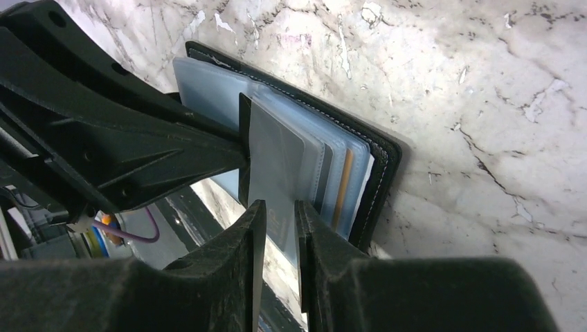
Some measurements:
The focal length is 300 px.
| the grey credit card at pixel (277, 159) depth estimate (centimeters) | 15.3 |
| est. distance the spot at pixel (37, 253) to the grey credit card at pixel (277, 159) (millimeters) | 2304 |
